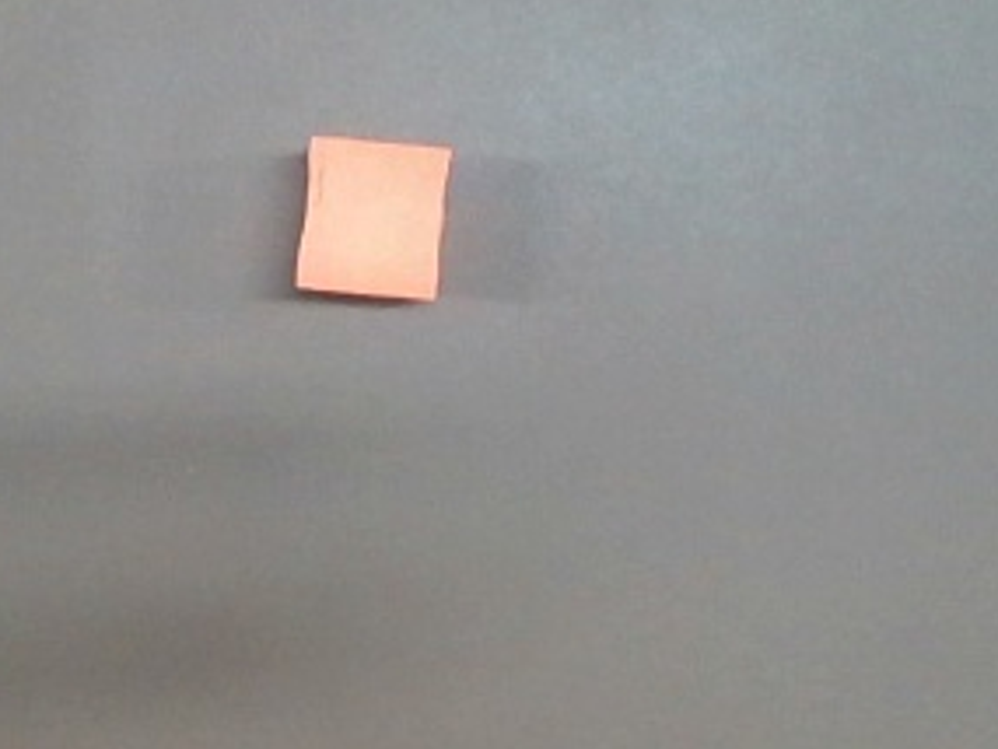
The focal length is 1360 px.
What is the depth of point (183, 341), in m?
0.641
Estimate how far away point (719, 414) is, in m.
0.637
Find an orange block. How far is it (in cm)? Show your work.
Position in the image: (372, 190)
Endpoints: (366, 297), (380, 143)
Size in pixels = sqrt((380 - 366)^2 + (297 - 143)^2) = 155 px
Physical size ≈ 6.4 cm
Depth = focal length * physical size / size in pixels = 1360 * 6.4 / 155 = 56.2 cm
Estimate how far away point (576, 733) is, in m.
0.669
